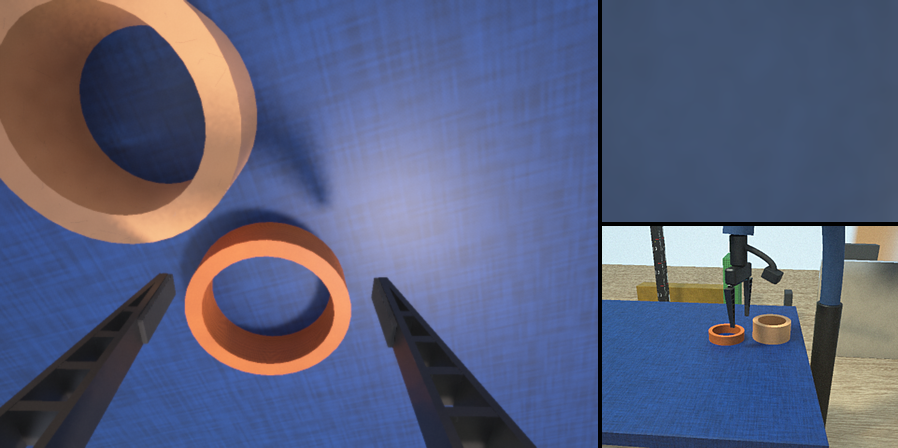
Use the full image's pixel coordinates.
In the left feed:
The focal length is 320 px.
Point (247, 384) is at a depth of 23.8 centimeters.
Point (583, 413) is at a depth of 24.9 centimeters.
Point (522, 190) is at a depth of 17.8 centimeters.
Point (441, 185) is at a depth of 17.7 centimeters.
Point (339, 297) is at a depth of 17.8 centimeters.
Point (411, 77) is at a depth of 15.6 centimeters.
